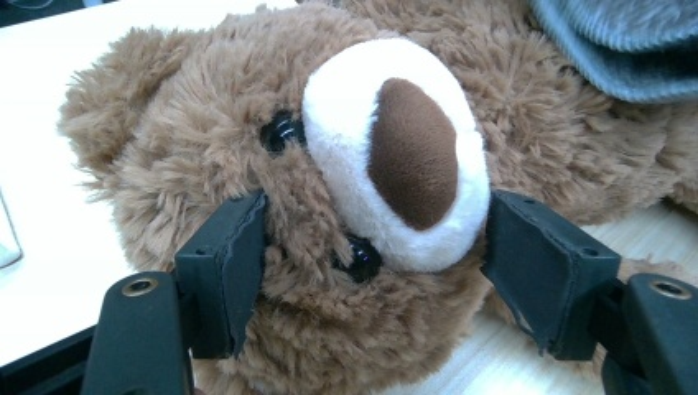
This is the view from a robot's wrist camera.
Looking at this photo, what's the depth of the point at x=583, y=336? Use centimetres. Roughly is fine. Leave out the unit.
7
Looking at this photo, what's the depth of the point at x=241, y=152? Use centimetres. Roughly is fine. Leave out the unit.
10
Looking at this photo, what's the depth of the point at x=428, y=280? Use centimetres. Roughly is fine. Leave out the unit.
10
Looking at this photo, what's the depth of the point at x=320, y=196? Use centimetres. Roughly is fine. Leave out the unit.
9
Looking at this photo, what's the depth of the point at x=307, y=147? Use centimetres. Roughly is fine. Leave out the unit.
9
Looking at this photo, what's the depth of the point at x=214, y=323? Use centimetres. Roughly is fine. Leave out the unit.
7
